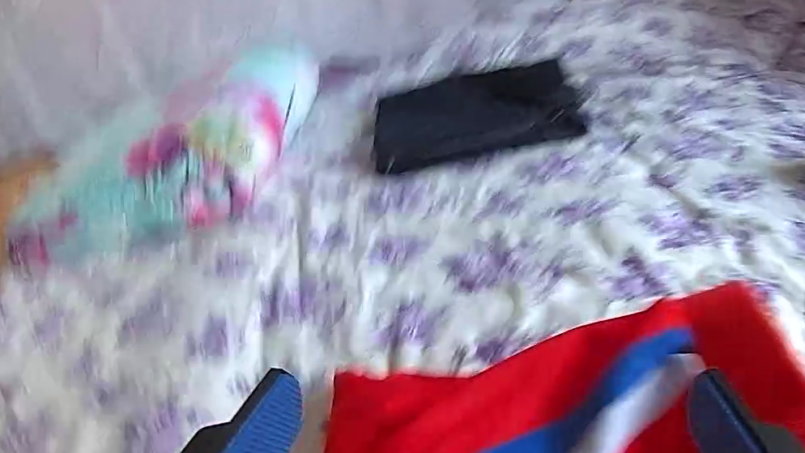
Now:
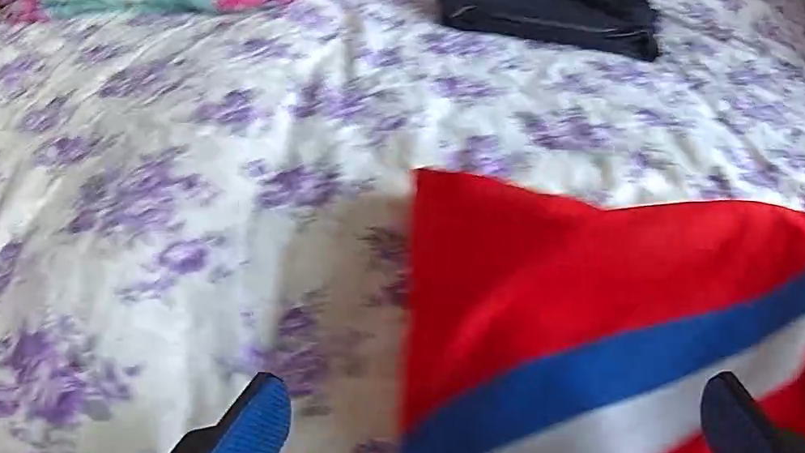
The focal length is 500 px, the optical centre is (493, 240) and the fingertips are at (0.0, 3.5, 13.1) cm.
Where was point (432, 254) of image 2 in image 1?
[341, 449]
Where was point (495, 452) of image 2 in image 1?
out of view
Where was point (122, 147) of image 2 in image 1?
[143, 392]
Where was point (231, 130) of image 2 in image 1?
[215, 356]
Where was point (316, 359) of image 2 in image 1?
out of view
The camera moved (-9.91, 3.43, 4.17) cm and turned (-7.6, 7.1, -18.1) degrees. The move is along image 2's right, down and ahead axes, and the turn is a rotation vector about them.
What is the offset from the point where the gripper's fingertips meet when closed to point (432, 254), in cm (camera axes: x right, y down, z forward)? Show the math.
Match in image 1: (341, 449)
Lens distortion: too large to triangulate
Depth ≈ 17.1 cm
Right of the camera = (x − centre x) × depth / focal length = (432 − 493) × 17.1 / 500 = -2.1 cm
Down from the camera = (y − centre y) × depth / focal length = (254 − 240) × 17.1 / 500 = 0.5 cm
From the fingertips = (right, down, depth) − fingertips = (-2.1, 0.5, 17.1) − (0.0, 3.5, 13.1) = (-2.1, -3.0, 4.0) cm
Would closing now pinch that exact spot? no
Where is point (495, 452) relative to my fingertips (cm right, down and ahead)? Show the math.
Match in image 1: out of view, so can't triangulate
Depth ≈ 11.5 cm
Right of the camera ≈ 0.0 cm
Down from the camera ≈ 5.2 cm
From the fingertips = (right, down, depth) − fingertips = (0.0, 5.2, 11.5) − (0.0, 3.5, 13.1) = (0.0, 1.7, -1.6) cm
Would closing now pinch that exact spot? maybe
